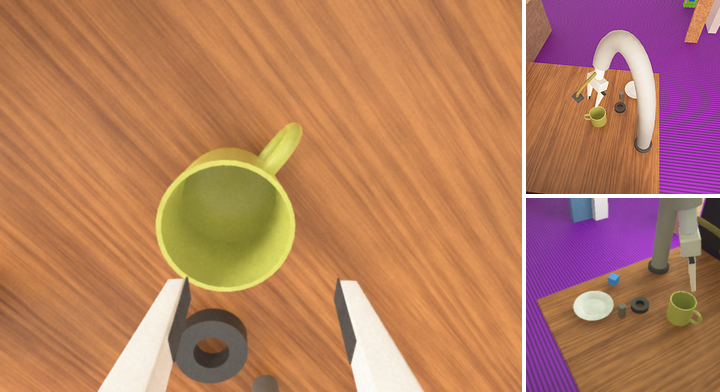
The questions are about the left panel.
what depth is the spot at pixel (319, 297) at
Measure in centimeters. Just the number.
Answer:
30.0
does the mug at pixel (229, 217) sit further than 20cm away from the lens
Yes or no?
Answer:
yes
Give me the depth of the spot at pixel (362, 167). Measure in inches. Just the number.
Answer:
10.7
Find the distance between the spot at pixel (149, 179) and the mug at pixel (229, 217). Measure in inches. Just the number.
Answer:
2.9
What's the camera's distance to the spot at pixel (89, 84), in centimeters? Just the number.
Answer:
24.3
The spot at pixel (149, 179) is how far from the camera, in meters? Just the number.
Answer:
0.263
